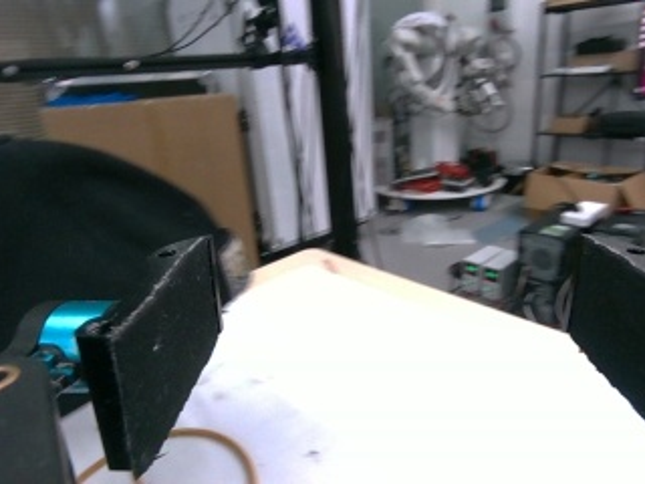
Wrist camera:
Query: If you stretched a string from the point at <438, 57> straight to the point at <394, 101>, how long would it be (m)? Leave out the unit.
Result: 0.42
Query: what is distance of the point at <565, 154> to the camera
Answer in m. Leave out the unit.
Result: 3.10
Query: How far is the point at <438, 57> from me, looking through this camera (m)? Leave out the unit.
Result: 2.98
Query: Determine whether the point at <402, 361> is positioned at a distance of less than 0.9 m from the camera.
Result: yes
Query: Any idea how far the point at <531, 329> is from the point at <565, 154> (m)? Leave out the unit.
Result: 3.09
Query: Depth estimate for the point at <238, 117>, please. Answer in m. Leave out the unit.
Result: 2.03
